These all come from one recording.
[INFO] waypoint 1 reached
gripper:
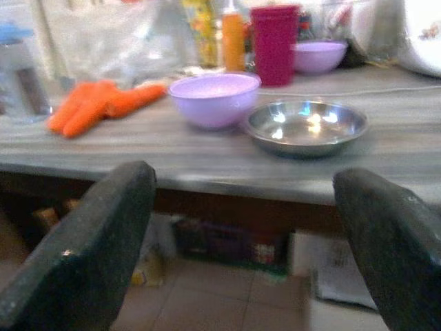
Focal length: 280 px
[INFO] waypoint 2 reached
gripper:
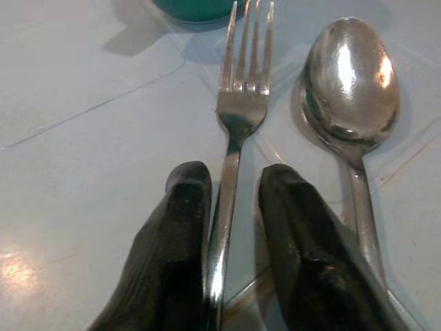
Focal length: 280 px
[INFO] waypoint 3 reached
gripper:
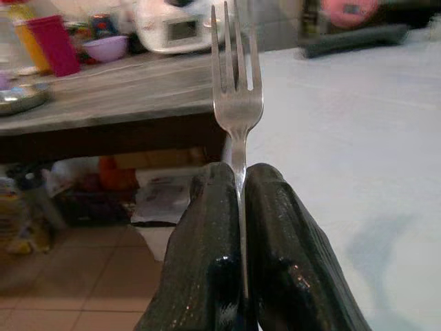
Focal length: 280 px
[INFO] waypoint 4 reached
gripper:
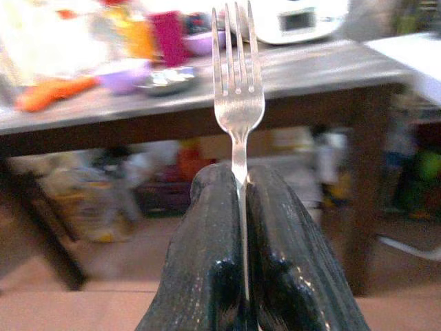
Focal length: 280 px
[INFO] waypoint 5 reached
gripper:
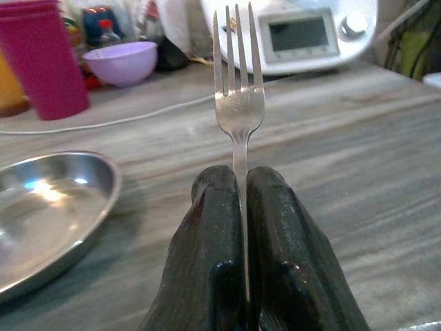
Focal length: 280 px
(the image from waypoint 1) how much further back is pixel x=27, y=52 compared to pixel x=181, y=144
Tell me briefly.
Roughly 132 mm farther from the camera.

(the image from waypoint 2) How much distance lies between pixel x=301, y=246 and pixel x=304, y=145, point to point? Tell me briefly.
Straight line: 64 mm.

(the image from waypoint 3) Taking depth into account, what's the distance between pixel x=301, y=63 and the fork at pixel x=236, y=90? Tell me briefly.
Somewhere around 466 mm.

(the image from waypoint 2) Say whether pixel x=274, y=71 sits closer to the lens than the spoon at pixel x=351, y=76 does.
no

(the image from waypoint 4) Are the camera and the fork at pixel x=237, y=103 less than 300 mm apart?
yes

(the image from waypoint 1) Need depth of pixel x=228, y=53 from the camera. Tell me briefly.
Maybe 656 mm.

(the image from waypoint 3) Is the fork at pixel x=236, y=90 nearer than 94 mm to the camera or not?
no

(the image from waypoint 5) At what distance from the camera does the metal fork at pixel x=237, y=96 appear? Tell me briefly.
Depth: 128 mm.

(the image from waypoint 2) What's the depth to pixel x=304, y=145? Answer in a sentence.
I'd say 118 mm.

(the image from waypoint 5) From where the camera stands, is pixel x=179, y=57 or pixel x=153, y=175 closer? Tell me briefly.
Pixel x=153, y=175, I think.

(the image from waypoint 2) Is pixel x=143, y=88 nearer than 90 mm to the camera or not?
no

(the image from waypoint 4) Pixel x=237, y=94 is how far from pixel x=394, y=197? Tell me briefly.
Straight line: 1065 mm.

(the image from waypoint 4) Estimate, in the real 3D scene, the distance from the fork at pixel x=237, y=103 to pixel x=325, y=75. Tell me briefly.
Roughly 472 mm in a straight line.

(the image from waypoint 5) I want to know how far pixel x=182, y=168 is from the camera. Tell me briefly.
Looks like 264 mm.

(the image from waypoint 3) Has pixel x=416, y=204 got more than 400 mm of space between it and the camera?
no

